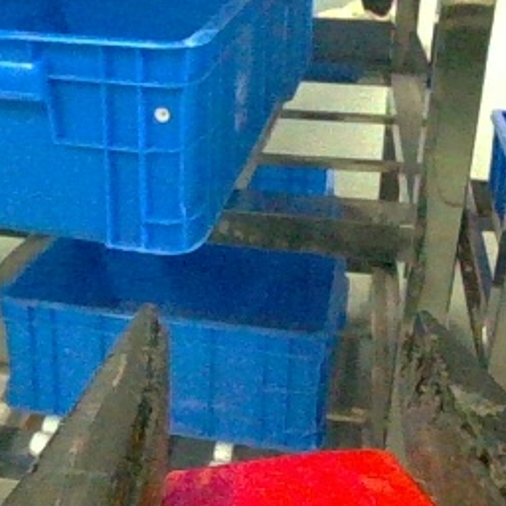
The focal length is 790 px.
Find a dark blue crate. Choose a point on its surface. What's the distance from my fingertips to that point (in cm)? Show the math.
Where the fingertips would meet: at (278, 340), depth ≈ 10.1 cm
Dark blue crate: at (60, 333), depth ≈ 99.6 cm
Ahead = object depth - fingertip depth = 99.6 - 10.1 = 89.5 cm
Right of the fingertips ≈ -19.4 cm
Down from the fingertips ≈ 19.3 cm
Total distance = √(ahead² + right² + down²) = √(89.5² + (-19.4)² + 19.3²) = 93.6 cm
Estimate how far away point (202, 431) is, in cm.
100.7
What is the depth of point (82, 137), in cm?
57.1
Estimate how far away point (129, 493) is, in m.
0.071
